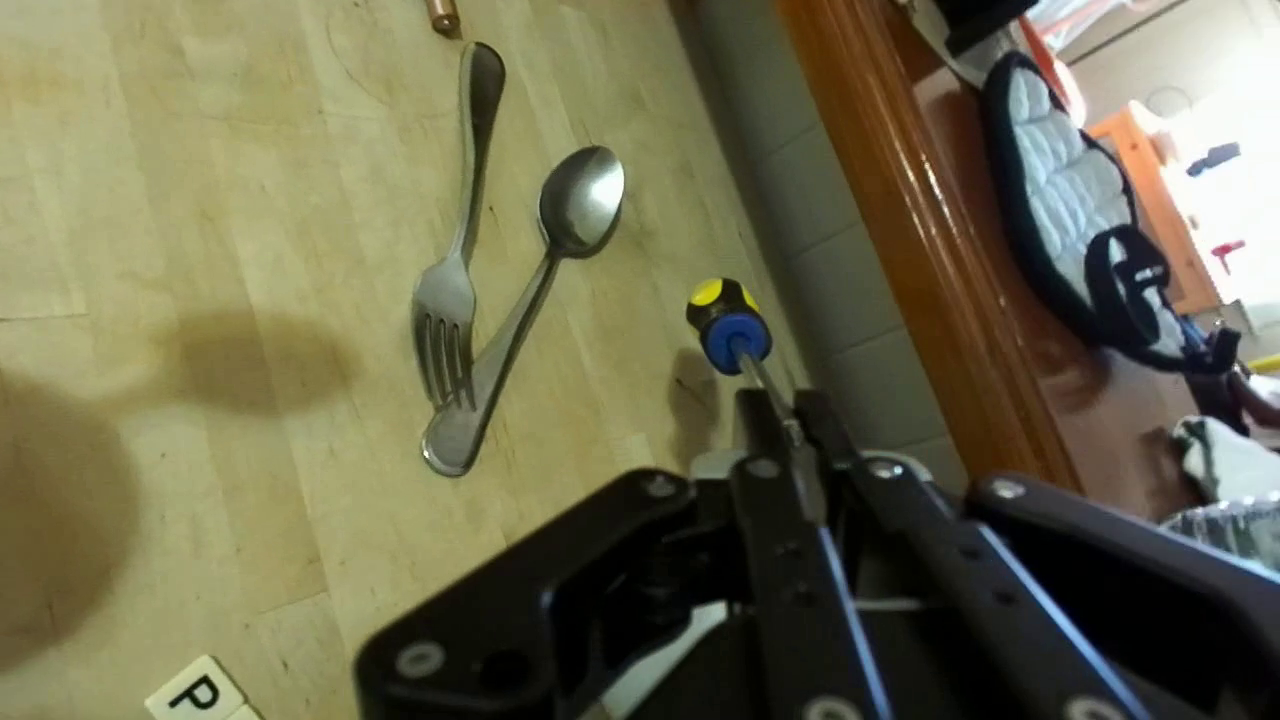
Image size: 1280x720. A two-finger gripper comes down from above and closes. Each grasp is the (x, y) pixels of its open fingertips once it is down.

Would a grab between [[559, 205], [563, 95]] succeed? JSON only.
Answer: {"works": false, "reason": "finger_hits_object"}

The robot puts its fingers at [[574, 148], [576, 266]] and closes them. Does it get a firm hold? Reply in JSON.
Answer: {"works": true}

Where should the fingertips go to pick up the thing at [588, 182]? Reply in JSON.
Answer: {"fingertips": [[499, 175], [638, 231]]}

